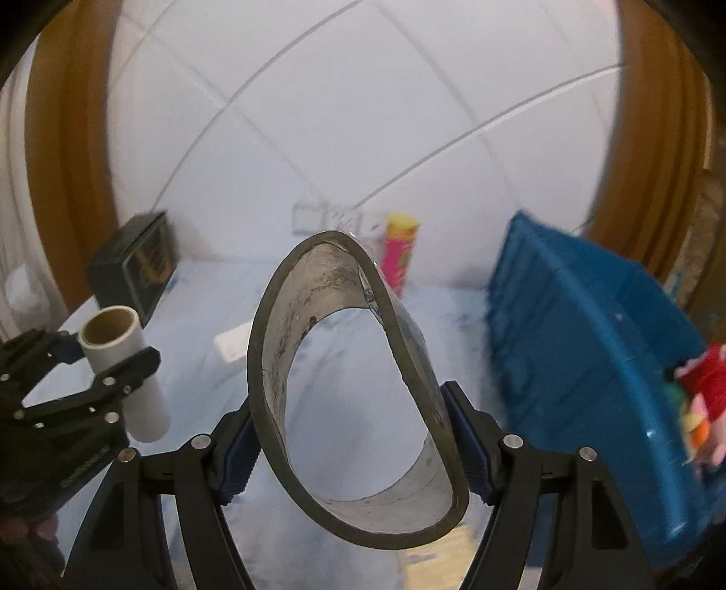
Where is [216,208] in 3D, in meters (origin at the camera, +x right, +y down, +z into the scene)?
(-0.380, -0.276, 0.653)

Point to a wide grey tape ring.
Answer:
(344, 385)

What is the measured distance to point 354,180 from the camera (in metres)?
0.620

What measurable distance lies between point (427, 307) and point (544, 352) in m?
0.383

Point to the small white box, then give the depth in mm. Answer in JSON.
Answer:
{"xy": [234, 346], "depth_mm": 468}

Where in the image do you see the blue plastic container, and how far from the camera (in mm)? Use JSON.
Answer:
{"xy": [590, 353], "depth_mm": 216}

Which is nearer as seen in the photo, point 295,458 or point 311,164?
point 295,458

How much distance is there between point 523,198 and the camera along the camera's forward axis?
614 millimetres

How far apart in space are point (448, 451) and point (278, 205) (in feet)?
2.289

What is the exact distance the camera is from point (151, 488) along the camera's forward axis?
5.4 centimetres

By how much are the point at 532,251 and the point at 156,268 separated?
2.599 ft

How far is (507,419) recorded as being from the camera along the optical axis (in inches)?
16.97

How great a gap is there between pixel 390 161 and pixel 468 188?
0.206 m

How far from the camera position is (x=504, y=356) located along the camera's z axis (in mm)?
422

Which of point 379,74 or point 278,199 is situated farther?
point 278,199

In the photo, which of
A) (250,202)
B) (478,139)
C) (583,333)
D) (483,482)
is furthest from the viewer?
(250,202)

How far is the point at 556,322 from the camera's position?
0.292m

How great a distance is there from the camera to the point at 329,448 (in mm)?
378

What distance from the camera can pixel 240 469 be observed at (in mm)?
70

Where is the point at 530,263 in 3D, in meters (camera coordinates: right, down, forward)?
(0.269, -0.073, 0.371)
